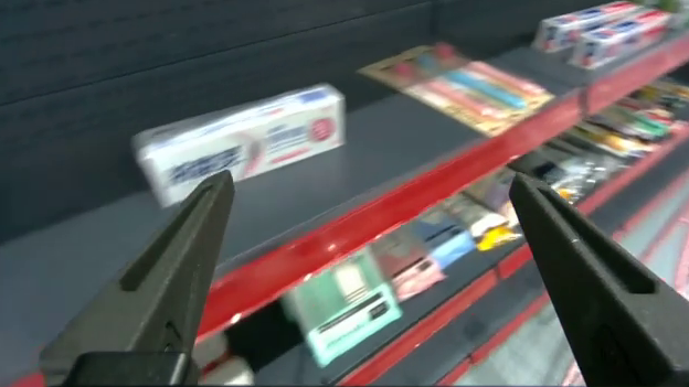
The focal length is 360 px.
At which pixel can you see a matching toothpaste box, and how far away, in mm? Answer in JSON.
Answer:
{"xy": [243, 139], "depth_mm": 348}

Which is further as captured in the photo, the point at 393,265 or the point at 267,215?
the point at 393,265

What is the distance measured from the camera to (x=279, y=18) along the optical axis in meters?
0.53

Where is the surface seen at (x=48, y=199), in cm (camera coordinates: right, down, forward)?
(-30.1, 0.6, 36.6)

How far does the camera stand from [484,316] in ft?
3.65

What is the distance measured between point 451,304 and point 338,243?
497mm

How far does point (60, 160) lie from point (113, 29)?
0.543 feet

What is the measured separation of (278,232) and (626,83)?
58.8cm

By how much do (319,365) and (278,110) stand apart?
468 millimetres

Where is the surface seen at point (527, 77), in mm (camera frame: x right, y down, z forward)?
(269, -171, 531)

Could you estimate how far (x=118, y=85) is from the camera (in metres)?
0.46

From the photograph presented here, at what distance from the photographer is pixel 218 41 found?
0.50m

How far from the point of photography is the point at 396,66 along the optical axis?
0.56 meters

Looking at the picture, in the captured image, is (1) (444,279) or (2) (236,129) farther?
(1) (444,279)

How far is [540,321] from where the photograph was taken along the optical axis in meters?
1.22

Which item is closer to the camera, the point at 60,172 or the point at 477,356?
the point at 60,172

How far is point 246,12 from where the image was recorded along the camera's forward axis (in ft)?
1.64

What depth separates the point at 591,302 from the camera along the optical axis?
0.281 ft
